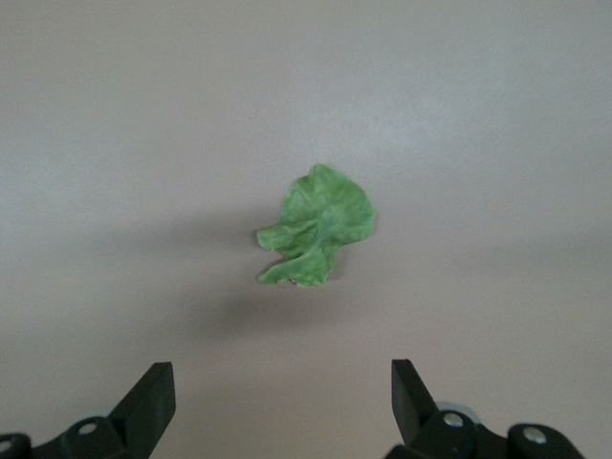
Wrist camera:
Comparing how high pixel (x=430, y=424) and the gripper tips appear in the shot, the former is lower.
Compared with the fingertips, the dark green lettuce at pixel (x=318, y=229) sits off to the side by 2.3 cm right.
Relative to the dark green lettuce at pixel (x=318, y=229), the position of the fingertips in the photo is lower.
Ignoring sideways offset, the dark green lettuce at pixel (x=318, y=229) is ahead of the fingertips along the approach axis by 19.8 cm.
